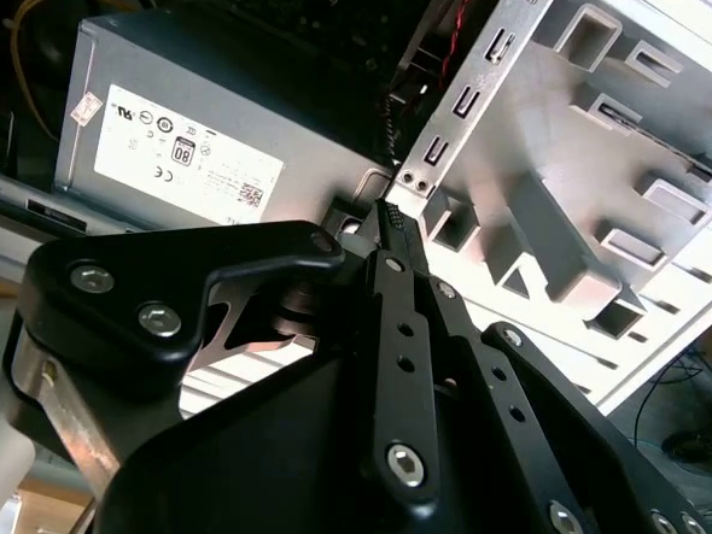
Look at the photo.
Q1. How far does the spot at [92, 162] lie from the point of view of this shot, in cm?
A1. Somewhere near 21.3 centimetres.

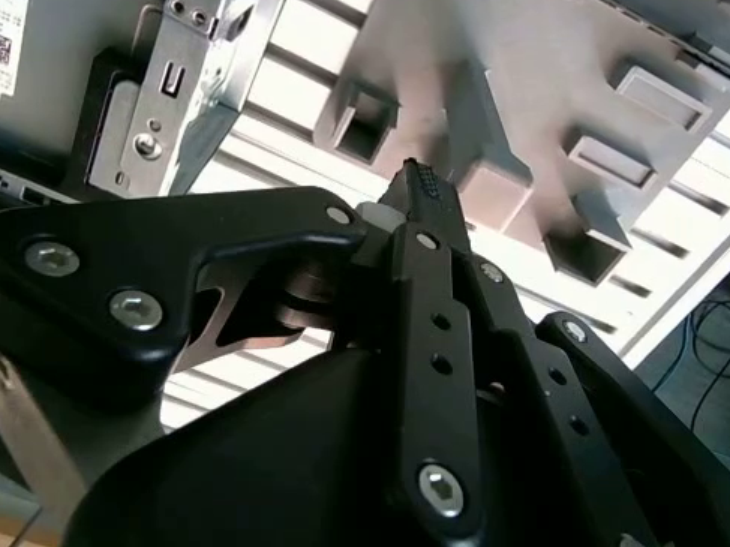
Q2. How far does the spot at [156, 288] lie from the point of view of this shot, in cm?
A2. Somewhere near 8.1 centimetres.

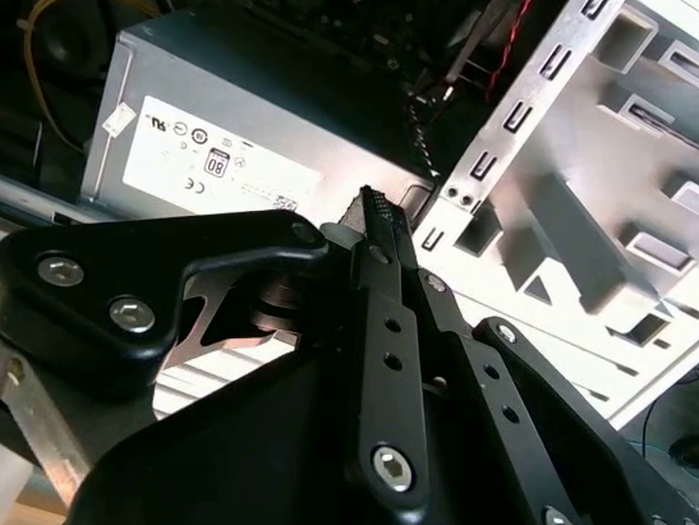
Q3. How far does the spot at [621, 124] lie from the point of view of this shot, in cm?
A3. Somewhere near 35.3 centimetres.

